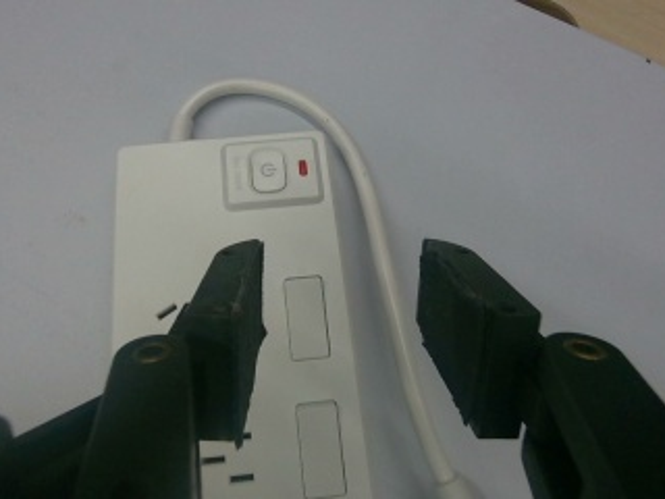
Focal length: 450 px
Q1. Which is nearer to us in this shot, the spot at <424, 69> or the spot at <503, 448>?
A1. spot at <503, 448>

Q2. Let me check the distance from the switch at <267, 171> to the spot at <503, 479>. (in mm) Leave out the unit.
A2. 147

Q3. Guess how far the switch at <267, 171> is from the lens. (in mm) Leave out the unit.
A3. 174

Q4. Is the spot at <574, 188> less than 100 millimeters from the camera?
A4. no

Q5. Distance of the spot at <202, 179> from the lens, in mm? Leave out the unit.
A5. 174

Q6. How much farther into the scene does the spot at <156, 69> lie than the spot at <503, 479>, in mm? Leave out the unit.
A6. 43

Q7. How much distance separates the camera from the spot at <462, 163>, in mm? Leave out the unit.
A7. 212

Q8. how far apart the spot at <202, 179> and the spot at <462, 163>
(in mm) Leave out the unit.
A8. 117

